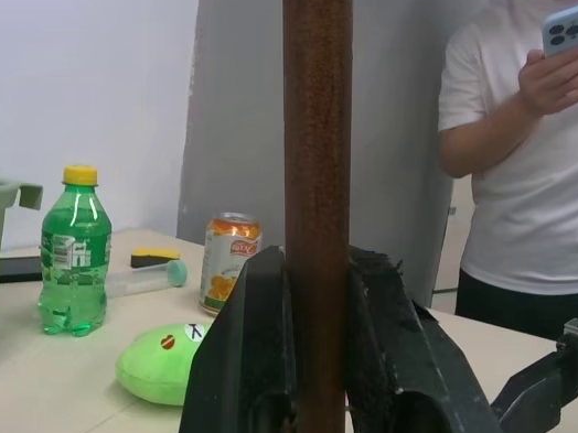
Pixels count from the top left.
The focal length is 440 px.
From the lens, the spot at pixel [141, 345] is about 32.1 centimeters away.
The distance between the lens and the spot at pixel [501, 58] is 77.9 centimeters.
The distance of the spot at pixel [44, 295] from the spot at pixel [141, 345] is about 13.7 centimeters.
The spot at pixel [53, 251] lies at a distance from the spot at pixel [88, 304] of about 6.0 centimeters.
